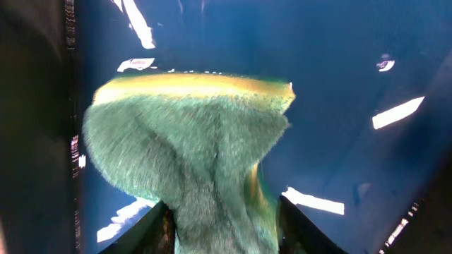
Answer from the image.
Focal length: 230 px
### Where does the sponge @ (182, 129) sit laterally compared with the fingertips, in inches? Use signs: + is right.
-0.6

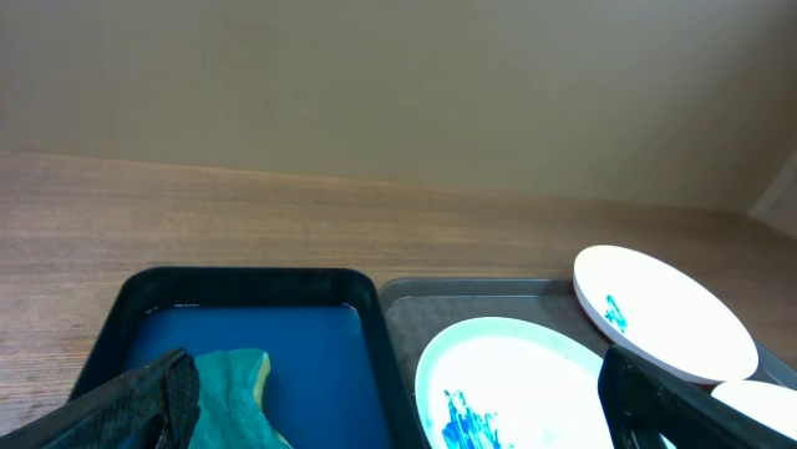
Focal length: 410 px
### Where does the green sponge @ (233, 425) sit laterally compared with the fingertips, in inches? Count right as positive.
-3.7

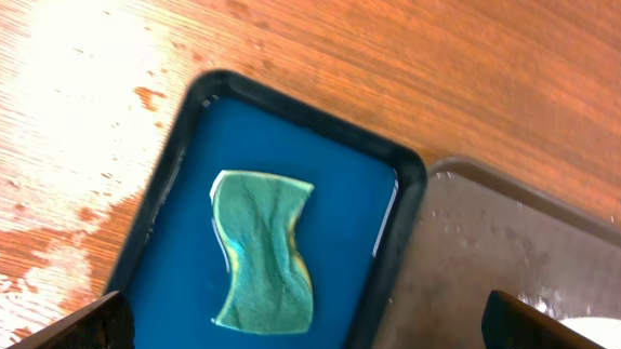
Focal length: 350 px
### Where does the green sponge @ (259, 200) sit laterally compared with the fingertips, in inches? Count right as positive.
-1.4

